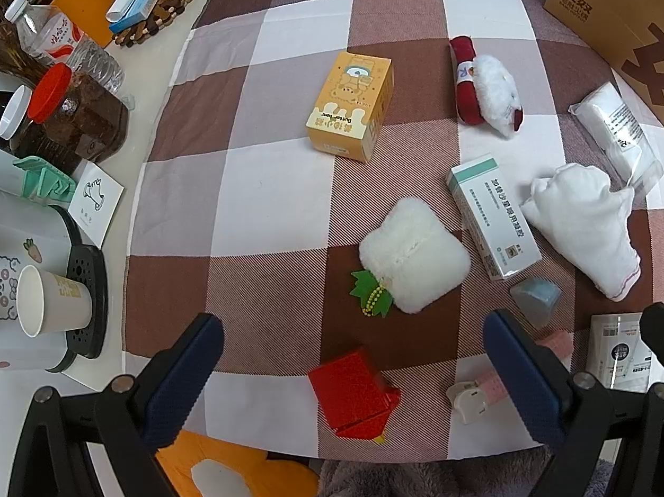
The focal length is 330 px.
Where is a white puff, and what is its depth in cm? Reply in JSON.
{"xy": [413, 255], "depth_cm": 21.7}
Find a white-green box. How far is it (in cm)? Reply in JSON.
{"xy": [490, 216], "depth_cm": 22.1}
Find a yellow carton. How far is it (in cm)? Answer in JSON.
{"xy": [351, 105], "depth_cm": 23.6}
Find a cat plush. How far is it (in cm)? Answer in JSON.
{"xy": [485, 89], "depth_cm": 22.7}
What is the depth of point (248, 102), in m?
0.30
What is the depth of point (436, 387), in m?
0.23
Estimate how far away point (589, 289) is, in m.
0.23
